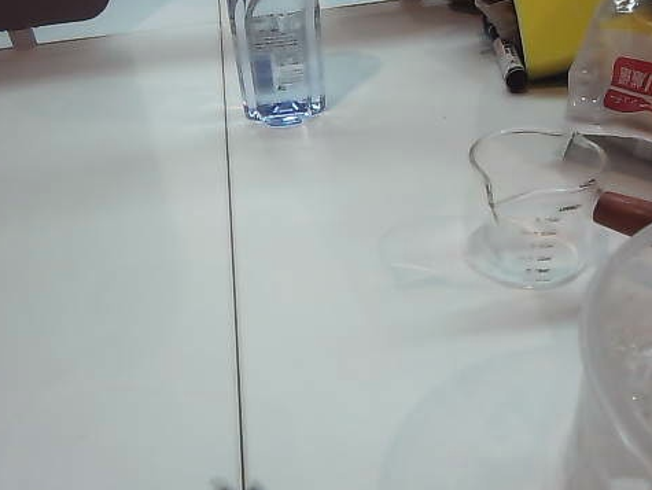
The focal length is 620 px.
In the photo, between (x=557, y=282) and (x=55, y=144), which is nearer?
(x=557, y=282)

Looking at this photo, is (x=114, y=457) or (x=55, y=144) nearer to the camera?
(x=114, y=457)

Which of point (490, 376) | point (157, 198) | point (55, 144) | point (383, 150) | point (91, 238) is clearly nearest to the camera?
point (490, 376)

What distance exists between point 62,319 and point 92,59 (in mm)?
369

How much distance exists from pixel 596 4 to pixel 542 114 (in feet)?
0.281

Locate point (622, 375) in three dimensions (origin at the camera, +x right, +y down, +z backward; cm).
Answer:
(10.1, 4.5, -21.9)

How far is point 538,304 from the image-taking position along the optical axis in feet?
0.950

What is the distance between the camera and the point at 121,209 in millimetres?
378

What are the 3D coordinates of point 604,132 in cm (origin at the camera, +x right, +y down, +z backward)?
(15.9, -6.4, -36.6)

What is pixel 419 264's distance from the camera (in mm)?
318

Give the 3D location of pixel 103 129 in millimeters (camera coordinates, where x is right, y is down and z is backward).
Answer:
(-168, -87, -469)

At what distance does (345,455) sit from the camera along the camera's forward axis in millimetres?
231

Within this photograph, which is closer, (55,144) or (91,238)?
(91,238)

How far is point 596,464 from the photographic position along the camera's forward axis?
0.215 metres

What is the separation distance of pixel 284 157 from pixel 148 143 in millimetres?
105

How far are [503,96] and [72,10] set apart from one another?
1.385 feet

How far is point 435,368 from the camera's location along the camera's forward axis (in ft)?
0.862

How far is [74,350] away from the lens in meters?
0.284

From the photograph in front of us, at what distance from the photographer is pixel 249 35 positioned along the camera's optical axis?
427 mm

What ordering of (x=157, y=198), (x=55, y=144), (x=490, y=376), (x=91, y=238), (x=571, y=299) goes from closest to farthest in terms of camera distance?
(x=490, y=376) → (x=571, y=299) → (x=91, y=238) → (x=157, y=198) → (x=55, y=144)

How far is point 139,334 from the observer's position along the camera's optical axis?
0.950 ft

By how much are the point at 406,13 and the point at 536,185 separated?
0.332m

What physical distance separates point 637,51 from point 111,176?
32.3cm
